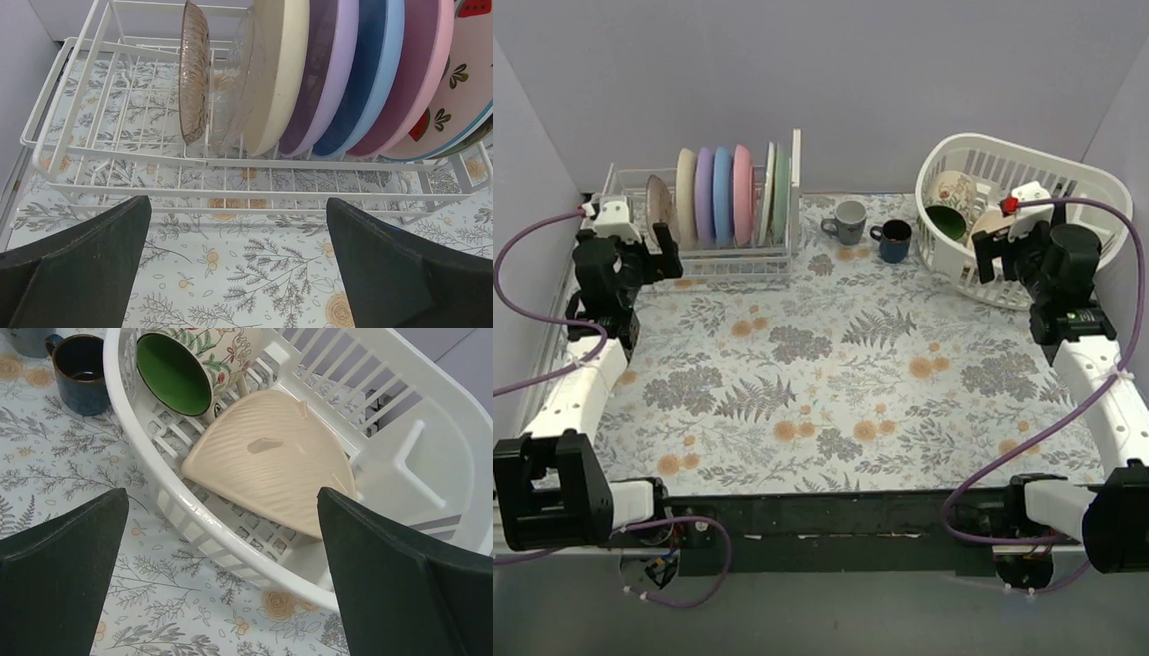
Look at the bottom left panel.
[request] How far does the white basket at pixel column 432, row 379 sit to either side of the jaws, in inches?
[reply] Right: 9.5 inches
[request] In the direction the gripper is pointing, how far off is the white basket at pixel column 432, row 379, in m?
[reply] 0.236 meters
